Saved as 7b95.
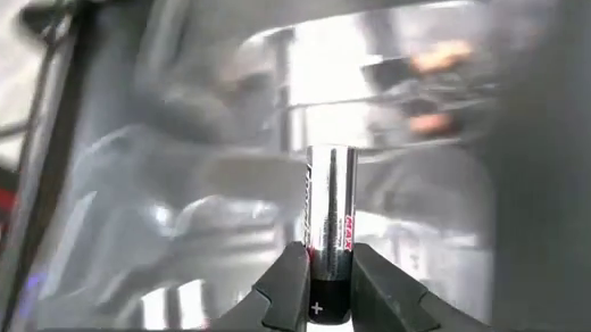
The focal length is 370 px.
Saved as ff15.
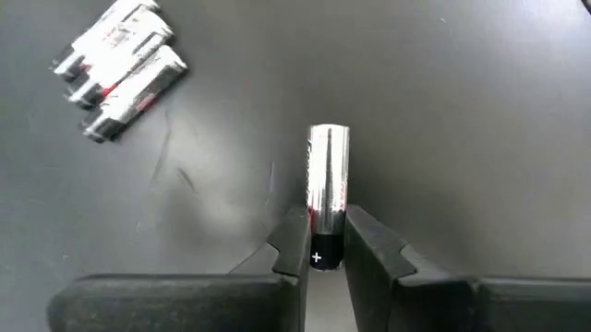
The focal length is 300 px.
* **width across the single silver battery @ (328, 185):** 0.5 inches
